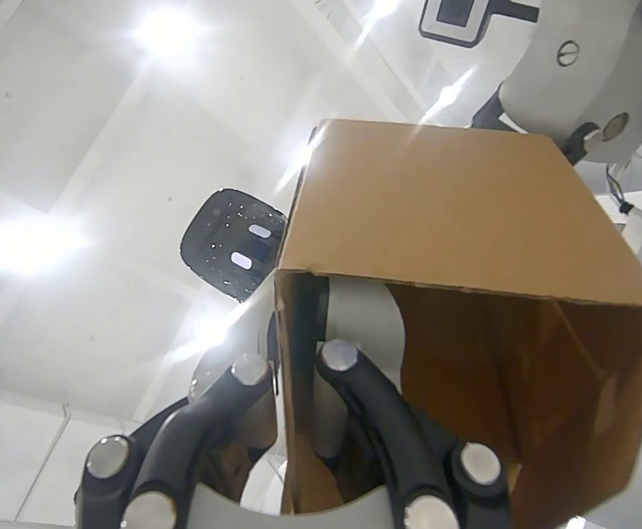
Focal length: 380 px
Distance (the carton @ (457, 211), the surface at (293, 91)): 5.0 metres.
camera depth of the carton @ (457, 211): 0.1 metres.
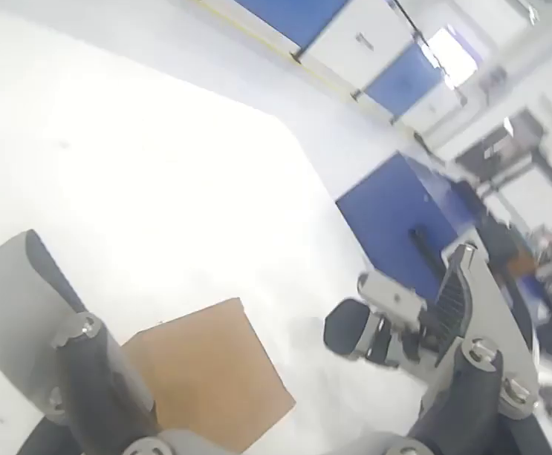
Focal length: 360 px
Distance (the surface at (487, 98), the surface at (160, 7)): 5.3 metres.
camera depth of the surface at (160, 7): 2.4 metres.
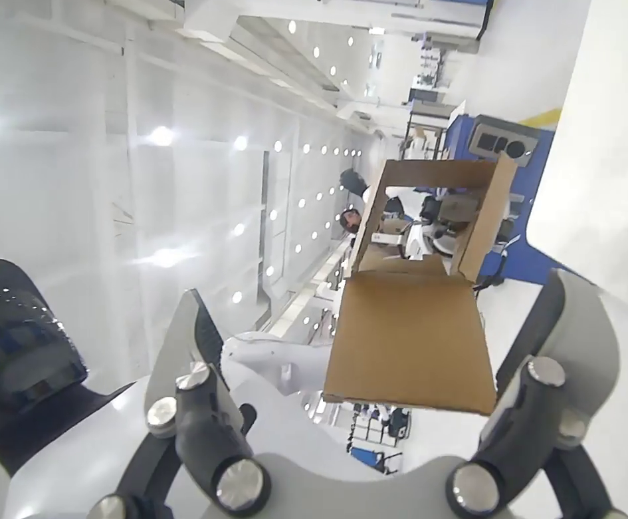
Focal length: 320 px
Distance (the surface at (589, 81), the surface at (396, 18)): 4.7 metres.
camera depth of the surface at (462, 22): 4.3 metres.
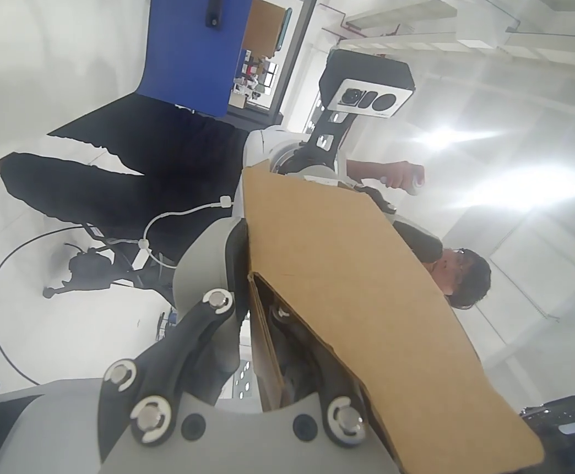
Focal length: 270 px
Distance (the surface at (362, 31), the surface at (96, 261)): 7.8 metres.
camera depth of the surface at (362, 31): 6.5 metres.
